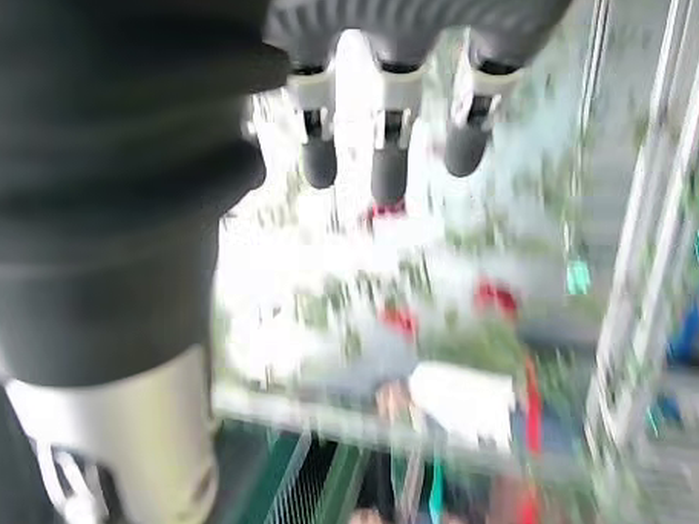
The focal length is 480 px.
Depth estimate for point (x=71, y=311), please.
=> about 6.8 cm
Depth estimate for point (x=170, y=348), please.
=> about 7.9 cm
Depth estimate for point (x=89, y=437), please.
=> about 8.1 cm
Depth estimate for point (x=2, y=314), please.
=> about 6.6 cm
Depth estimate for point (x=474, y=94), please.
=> about 13.5 cm
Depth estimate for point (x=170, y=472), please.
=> about 9.1 cm
